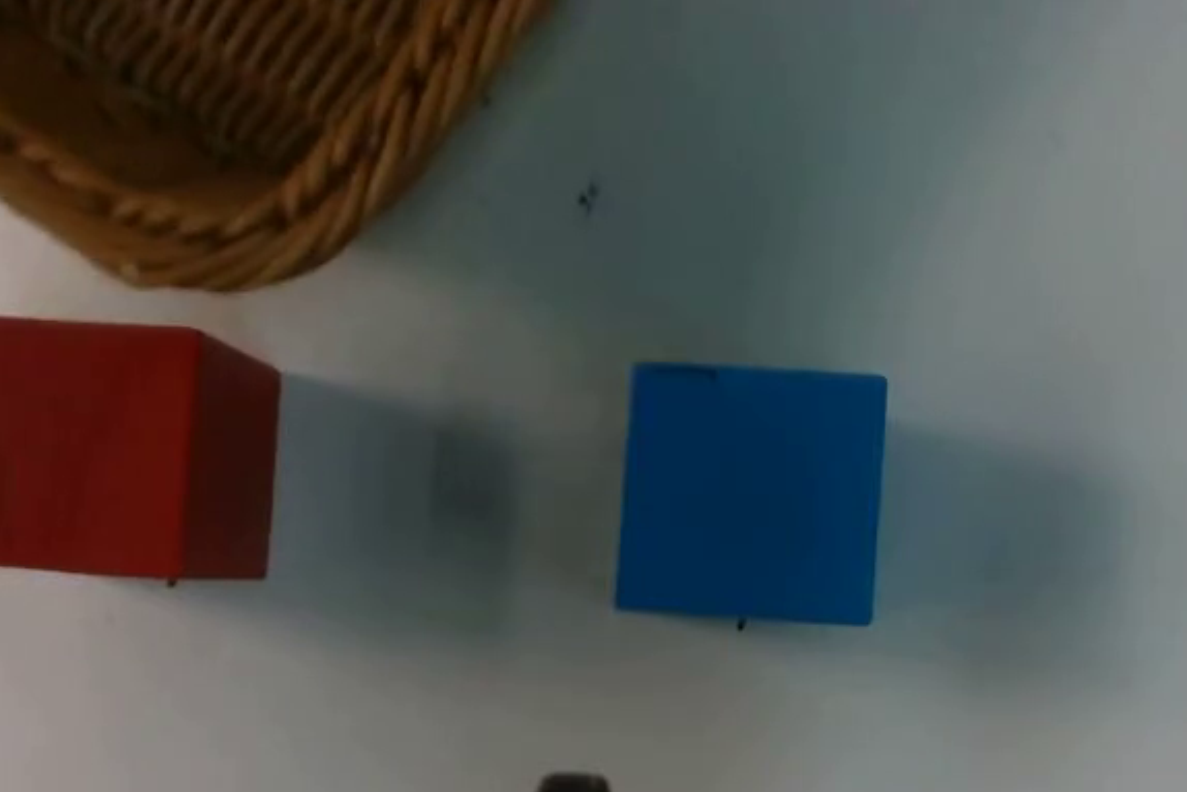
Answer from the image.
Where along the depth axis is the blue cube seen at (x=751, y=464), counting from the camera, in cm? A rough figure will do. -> around 24 cm
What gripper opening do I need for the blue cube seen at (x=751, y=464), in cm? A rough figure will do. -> around 5 cm
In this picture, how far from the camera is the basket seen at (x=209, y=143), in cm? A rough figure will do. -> around 30 cm
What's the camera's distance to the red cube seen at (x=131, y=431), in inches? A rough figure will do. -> around 10 in
